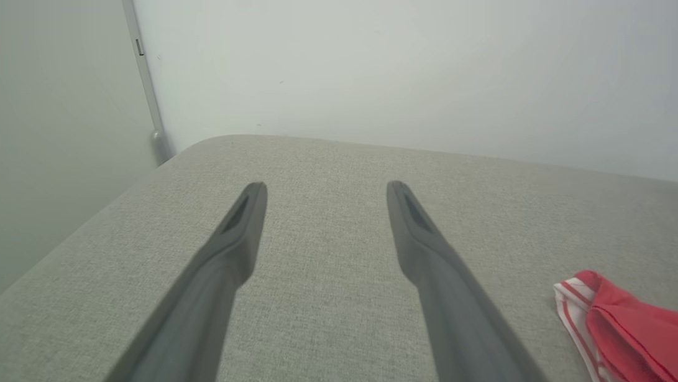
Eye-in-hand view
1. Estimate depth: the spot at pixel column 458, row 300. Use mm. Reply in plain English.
The spot at pixel column 458, row 300 sits 68 millimeters from the camera.
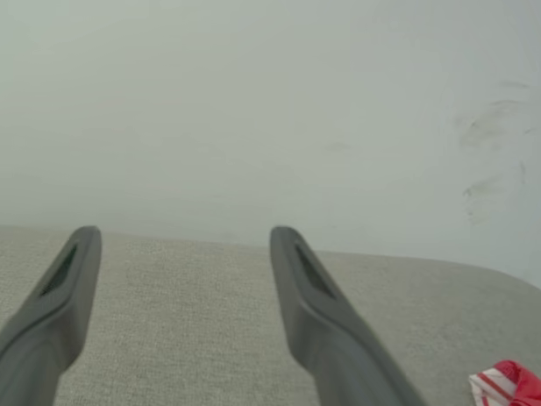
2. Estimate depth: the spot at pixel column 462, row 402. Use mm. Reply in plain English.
The spot at pixel column 462, row 402 sits 307 millimeters from the camera.
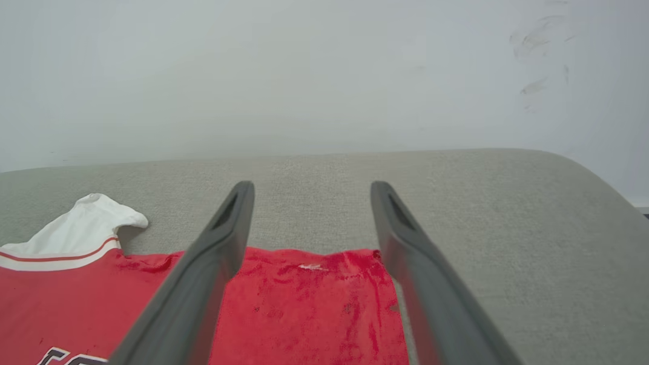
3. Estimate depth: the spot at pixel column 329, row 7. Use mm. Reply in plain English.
The spot at pixel column 329, row 7 sits 494 millimeters from the camera.
